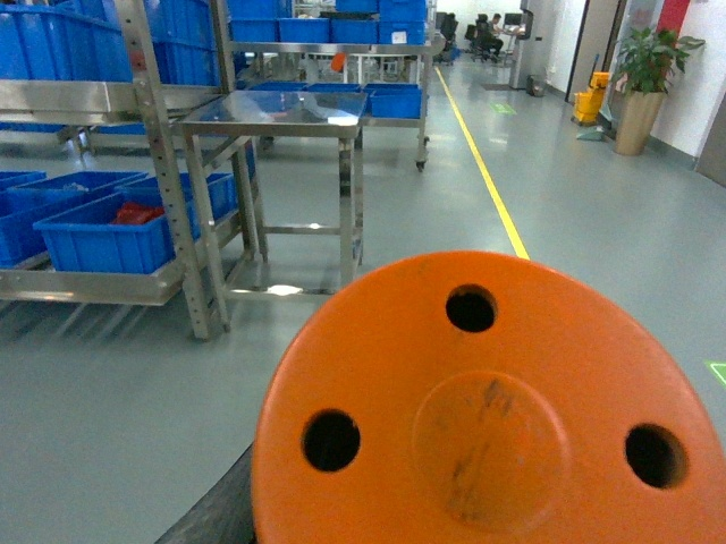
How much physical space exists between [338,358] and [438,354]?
1.7 cm

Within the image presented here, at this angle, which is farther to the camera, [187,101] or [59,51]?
[187,101]

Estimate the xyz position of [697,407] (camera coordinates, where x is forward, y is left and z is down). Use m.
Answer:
(0.073, -0.052, 0.020)

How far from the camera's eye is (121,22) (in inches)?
45.01

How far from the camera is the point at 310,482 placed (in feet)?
0.23

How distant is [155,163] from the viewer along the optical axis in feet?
4.37

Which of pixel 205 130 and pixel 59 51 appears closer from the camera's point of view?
pixel 59 51

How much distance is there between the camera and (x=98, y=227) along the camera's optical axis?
1352mm

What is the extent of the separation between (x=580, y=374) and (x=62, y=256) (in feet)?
5.48

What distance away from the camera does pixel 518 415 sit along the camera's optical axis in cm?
7.5

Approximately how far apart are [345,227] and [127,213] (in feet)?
2.88

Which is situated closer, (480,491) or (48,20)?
(480,491)

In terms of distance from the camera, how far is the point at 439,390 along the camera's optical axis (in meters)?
0.08

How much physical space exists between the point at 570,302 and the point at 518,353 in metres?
0.01

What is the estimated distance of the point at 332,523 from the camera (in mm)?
67

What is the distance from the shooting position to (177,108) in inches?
54.91

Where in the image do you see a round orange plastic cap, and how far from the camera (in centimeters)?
(494,414), 7.5 centimeters

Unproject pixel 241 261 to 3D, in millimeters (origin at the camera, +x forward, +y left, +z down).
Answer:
(2107, 603, -99)
